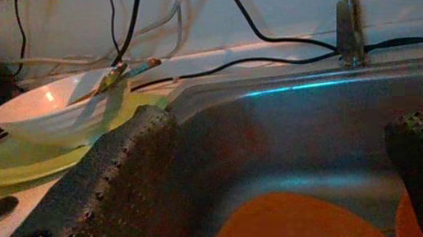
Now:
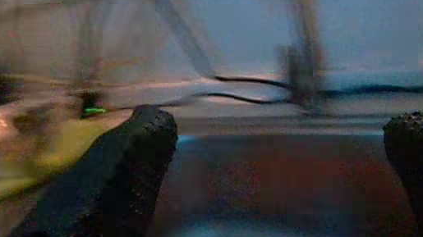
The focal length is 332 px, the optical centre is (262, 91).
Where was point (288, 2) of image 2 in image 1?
out of view
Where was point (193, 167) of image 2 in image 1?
[250, 124]
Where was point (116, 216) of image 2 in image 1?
on the gripper
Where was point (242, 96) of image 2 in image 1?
[282, 58]
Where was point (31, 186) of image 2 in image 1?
hidden
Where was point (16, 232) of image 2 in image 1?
on the gripper
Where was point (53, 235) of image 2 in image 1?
on the gripper
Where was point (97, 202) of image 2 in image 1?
on the gripper
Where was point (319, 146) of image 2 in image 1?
[373, 90]
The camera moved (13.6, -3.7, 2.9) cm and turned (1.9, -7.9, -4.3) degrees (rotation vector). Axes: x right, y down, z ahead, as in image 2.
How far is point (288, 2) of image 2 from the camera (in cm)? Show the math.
Same point in image 1: out of view, so can't triangulate
Depth by eye ~ 41.5 cm
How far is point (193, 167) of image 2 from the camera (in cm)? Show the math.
Same point in image 1: (250, 124)
Lens distortion: small
With the camera's turn undone = (250, 124) rotated by (-1.9, 7.9, 4.3) degrees = (293, 136)
Shift in x = 293 - 193 = 100 px
Pixels from centre = 293 - 262 = 31 px
Depth = (focal length * move right - pixels from centre * move ahead) / shift = (332 * 13.6 - 31 * 2.9) / 100 = (4515.2 - 89.9) / 100 = 4425.3 / 100 = 44.3 cm
